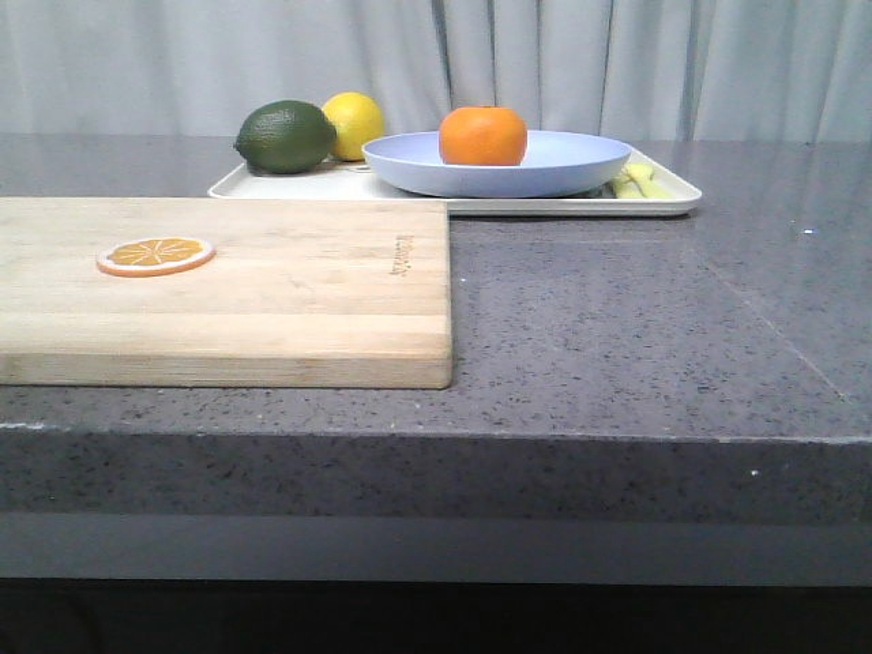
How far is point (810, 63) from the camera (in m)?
0.831
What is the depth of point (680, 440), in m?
0.245
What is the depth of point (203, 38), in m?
0.809
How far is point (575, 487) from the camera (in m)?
0.253
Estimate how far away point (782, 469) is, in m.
0.247
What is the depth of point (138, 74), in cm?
80.6
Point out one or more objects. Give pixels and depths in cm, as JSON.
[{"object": "green lime", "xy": [292, 135], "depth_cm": 59.0}]
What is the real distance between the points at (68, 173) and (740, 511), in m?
0.877
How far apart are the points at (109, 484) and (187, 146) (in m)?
0.693
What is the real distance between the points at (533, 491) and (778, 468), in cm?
9.0
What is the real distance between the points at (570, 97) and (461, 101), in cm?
13.1
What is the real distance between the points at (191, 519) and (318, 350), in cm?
9.4
